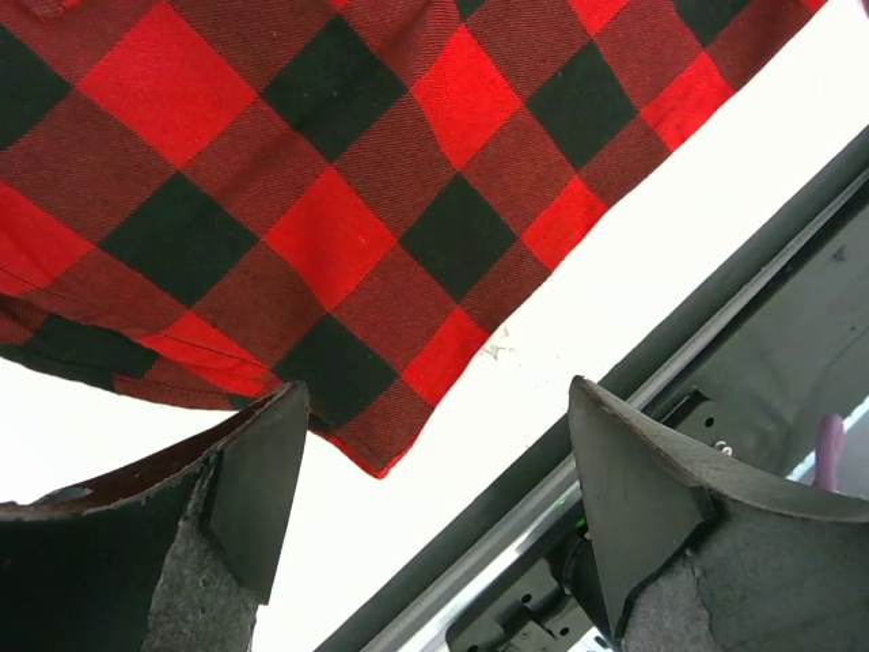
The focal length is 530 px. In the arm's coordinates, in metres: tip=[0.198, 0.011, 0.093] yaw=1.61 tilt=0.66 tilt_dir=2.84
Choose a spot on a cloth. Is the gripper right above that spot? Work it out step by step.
Cloth: at (258, 196)
Where the gripper would land: (392, 329)
Error right in the image ≈ -0.048 m
Error up in the image ≈ 0.053 m
Image right, in the arm's axes = (cos(yaw), sin(yaw)) = (cos(1.61), sin(1.61)) = (-0.039, 0.999)
Image up, in the arm's axes = (-sin(yaw), cos(yaw)) = (-0.999, -0.039)
Move = error right * image right + error up * image up = -0.048 * (-0.039, 0.999) + 0.053 * (-0.999, -0.039) = (-0.051, -0.050) m
New position = tip + move = (0.198, 0.011) + (-0.051, -0.050) = (0.147, -0.039) m
Length of the move = sqrt((-0.051)^2 + (-0.050)^2) = 0.071 m
Lined up (within 0.02 m)? 0.071 >= 0.02, so no
